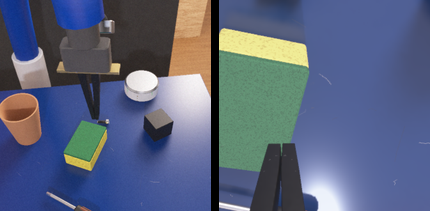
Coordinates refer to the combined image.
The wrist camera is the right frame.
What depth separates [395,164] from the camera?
0.30 metres

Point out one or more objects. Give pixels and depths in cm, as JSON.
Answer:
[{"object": "sponge", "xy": [251, 98], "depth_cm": 19.7}]

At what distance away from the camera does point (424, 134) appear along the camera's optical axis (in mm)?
280

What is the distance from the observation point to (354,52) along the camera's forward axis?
23.0 cm

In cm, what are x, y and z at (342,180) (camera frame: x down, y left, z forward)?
(7.1, -1.7, 30.4)

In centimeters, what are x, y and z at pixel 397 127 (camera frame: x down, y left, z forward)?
(1.9, -6.1, 27.3)

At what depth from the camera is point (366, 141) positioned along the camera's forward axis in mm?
279

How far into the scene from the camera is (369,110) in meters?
0.26

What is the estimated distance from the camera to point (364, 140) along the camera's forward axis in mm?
278

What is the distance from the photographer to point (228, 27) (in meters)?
0.21

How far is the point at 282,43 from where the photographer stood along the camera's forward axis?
0.694 ft
